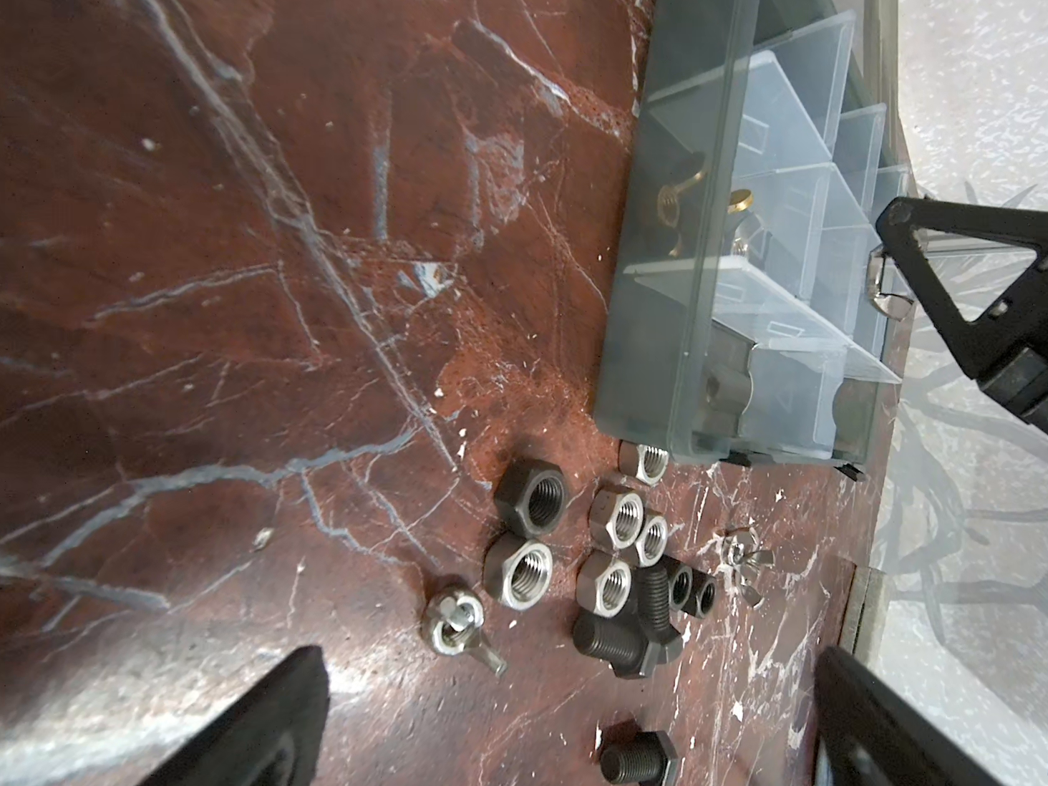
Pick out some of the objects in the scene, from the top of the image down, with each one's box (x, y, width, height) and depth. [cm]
1. clear plastic organizer box: [596, 13, 313, 449]; 18.0 cm
2. silver hex nut: [618, 441, 51, 45]; 23.1 cm
3. black hex nut: [494, 459, 74, 80]; 17.9 cm
4. silver hex nut: [589, 485, 55, 66]; 20.7 cm
5. silver hex nut: [634, 510, 35, 57]; 24.0 cm
6. silver hex nut: [483, 532, 70, 79]; 18.3 cm
7. silver hex nut: [576, 550, 56, 68]; 20.8 cm
8. black hex nut: [657, 554, 36, 56]; 25.2 cm
9. black bolt: [634, 565, 49, 99]; 23.5 cm
10. black hex nut: [680, 569, 38, 50]; 28.6 cm
11. silver hex nut: [422, 586, 63, 70]; 14.4 cm
12. black bolt: [572, 611, 89, 68]; 21.6 cm

